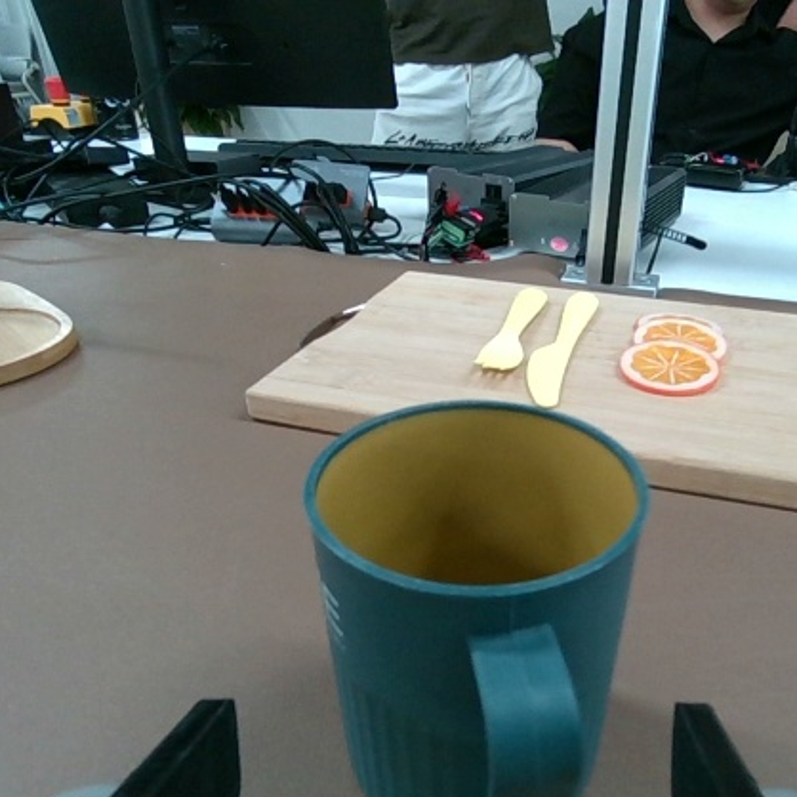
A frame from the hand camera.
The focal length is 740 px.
Operator: What's the vertical misalignment between the gripper heading and the cup located at (477, 525), seen in the wrist cam? Answer in centimetres.
Robot: Up 3.8 cm.
Operator: How far ahead of the fingertips is the cup located at (477, 525), measured along the gripper's pointing direction? Answer in centimetres.
Robot: 6.7 cm.
Operator: Is the cup located at (477, 525) left or right of the gripper, and by how much? Answer in centimetres.
Robot: Right 0.3 cm.
